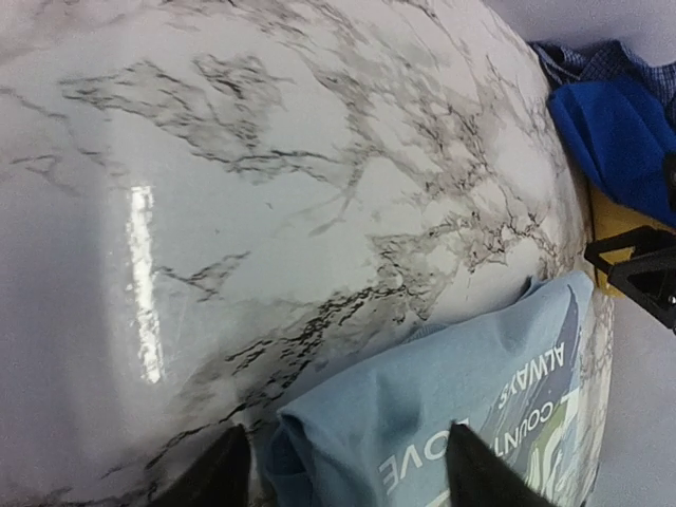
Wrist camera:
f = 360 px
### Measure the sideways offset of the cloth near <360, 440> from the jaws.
0.3 cm to the right

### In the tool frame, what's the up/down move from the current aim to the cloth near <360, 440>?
0.7 cm up

